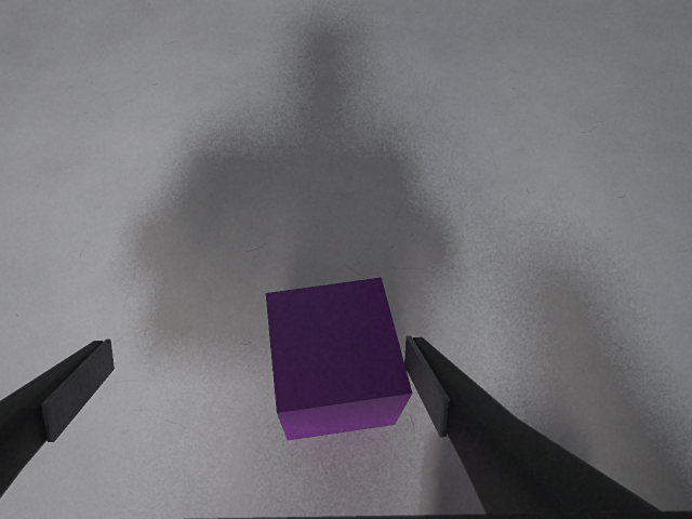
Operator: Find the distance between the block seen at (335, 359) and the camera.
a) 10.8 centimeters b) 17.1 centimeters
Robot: a)
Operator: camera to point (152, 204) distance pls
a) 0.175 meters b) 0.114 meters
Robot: a)
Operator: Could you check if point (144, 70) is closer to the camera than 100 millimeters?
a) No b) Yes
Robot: a)
